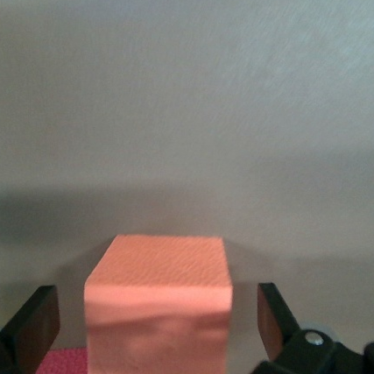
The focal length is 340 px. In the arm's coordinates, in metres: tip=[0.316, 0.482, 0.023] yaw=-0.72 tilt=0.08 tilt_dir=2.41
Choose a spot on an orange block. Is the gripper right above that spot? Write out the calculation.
Orange block: pixel (159, 308)
Going straight down, the gripper lands at: (159, 288)
Error right in the picture ≈ 0.004 m
Error up in the picture ≈ 0.006 m, after correcting for the viewing angle (in raw pixels, the point is below the landing spot)
Picture right, in the arm's axes = (cos(yaw), sin(yaw)) = (cos(-0.72), sin(-0.72)) = (0.752, -0.659)
Picture up, in the arm's axes = (-sin(yaw), cos(yaw)) = (0.659, 0.752)
Move = error right × picture right + error up × picture up = 0.004 × (0.752, -0.659) + 0.006 × (0.659, 0.752) = (0.007, 0.002) m
Target = tip + move = (0.316, 0.482) + (0.007, 0.002) = (0.323, 0.484) m
Distance to move = √(0.007² + 0.002²) = 0.007 m
Lined up (within 0.02 m)? 0.007 < 0.02, so yes
